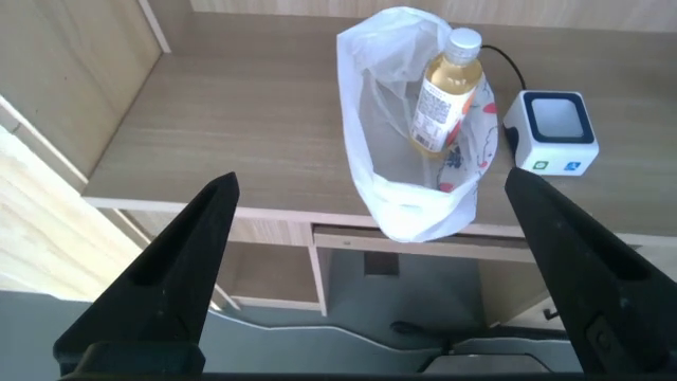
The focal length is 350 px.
Determine whether the drink bottle at [444, 90] is positioned at a distance of less than 0.2 m from the camera. Reply YES or NO.
NO
Determine whether the spot at [562, 129] is positioned at a distance of less than 0.8 m from the camera. Reply YES or NO.
YES
Determine whether the spot at [222, 355] is positioned at a distance of less than 0.55 m from the camera. Reply YES or NO.
NO
Determine whether the spot at [368, 334] is positioned at a distance of less than 0.7 m from the camera. Reply YES or NO.
NO
Determine whether the bag at [407, 159] is positioned at a distance of less than 0.3 m from the camera. Reply YES or NO.
NO
Determine whether the spot at [235, 68] is positioned at a distance of less than 1 m from the camera. Reply YES or NO.
YES
Give me the range from the camera to the spot at [470, 58]. Tell me briefly.
Approximately 0.403 m.
